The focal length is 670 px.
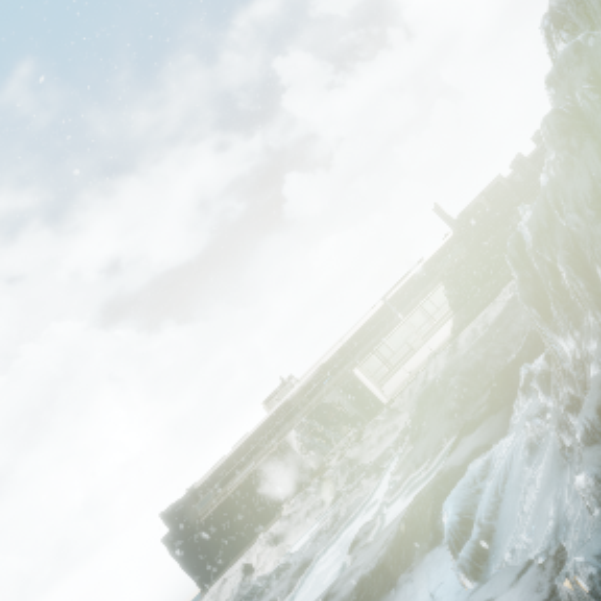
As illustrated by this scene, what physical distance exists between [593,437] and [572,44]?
4656 millimetres

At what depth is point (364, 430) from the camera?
36.2 metres

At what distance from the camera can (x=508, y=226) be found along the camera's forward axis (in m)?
37.9

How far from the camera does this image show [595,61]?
7031mm

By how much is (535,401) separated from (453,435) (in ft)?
32.6

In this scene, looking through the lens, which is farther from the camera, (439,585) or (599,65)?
(439,585)

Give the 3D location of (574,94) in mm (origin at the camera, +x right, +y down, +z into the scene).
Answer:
(3234, -2420, 7202)

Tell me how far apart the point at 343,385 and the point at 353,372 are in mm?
916

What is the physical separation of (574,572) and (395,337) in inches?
1305

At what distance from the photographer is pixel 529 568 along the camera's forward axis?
811cm

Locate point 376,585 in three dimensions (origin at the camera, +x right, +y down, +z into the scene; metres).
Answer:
(1.68, 5.64, 14.14)

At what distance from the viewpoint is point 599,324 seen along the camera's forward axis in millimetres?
6321

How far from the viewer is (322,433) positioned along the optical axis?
46.2 meters

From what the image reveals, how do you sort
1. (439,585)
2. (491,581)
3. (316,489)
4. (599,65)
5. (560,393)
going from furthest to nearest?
(316,489), (439,585), (491,581), (560,393), (599,65)

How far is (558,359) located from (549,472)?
1949 millimetres

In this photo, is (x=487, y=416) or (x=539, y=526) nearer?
(x=539, y=526)

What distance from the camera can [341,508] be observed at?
27014 mm

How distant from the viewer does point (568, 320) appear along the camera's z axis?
22.6ft

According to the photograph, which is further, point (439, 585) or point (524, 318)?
point (524, 318)

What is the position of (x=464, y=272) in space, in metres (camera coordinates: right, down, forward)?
(9.81, -1.75, 38.25)

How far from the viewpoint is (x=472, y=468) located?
473 inches

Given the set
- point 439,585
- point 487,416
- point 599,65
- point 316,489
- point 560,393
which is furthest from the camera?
point 316,489

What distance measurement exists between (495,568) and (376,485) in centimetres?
1723
